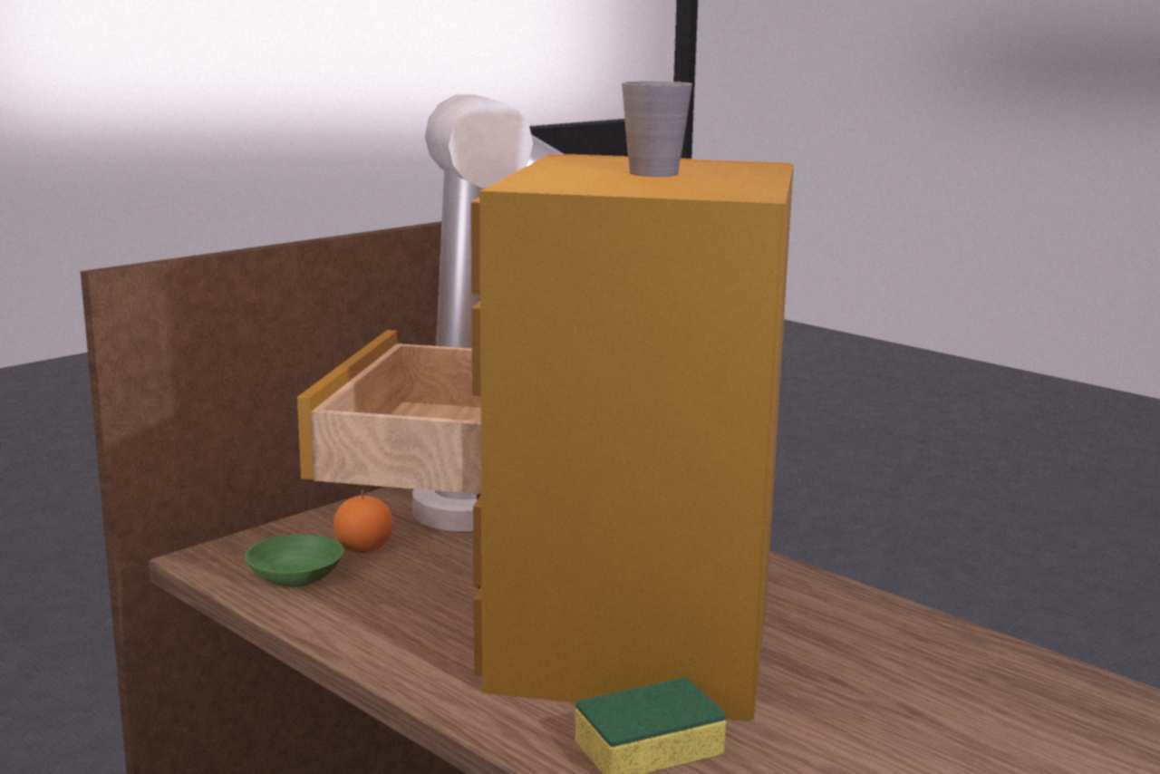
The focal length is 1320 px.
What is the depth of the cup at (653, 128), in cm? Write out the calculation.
Actual span ≈ 5.5 cm
Opposite edges: (625, 128), (684, 128)
Span in the image = 684 - 625 = 59 px
Depth = focal length · actual span / span in the image = 1320 · 5.5 / 59 = 123.1 cm
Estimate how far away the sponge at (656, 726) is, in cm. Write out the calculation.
Actual span ≈ 13.1 cm
Opposite edges: (578, 744), (723, 712)
Span in the image = √((723 - 578)² + (744 - 712)²) = 148 px
Depth = focal length · actual span / span in the image = 1320 · 13.1 / 148 = 116.8 cm
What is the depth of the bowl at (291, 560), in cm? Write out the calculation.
Actual span ≈ 10.5 cm
Opposite edges: (246, 560), (339, 560)
Span in the image = 339 - 246 = 93 px
Depth = focal length · actual span / span in the image = 1320 · 10.5 / 93 = 149.0 cm
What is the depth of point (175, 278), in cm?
158.1
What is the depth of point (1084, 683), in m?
1.309
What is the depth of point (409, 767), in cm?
204.5
